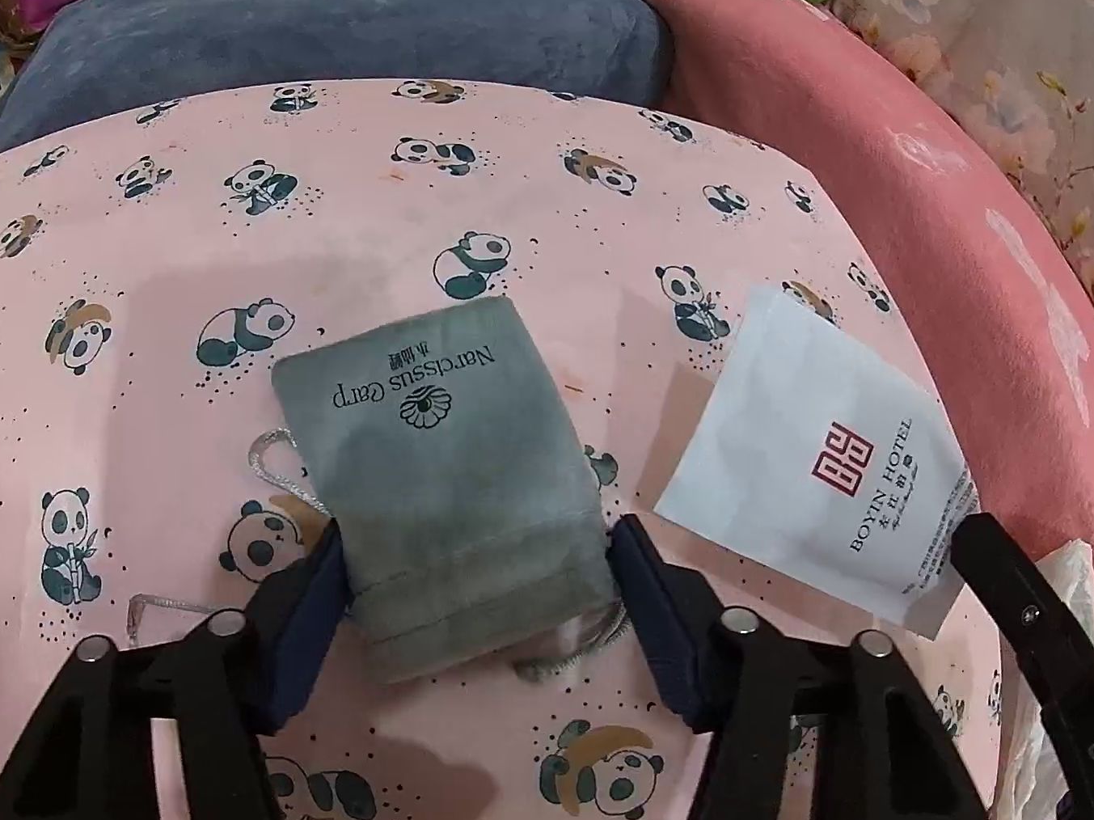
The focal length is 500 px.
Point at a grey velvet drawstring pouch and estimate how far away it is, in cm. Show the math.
Location: (445, 475)
Edge pixels: (339, 522), (577, 440)
Span in pixels = √((577 - 339)² + (522 - 440)²) = 252 px
True span ≈ 6.3 cm
Distance from the camera = focal length · true span / span in pixels = 500 · 6.3 / 252 = 12.5 cm
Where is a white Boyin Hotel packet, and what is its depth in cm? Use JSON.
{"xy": [811, 466], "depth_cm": 10.3}
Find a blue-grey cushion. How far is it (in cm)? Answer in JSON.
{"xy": [334, 30], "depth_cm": 31.5}
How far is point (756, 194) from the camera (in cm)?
23.2
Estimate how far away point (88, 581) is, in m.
0.100
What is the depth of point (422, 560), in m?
0.110
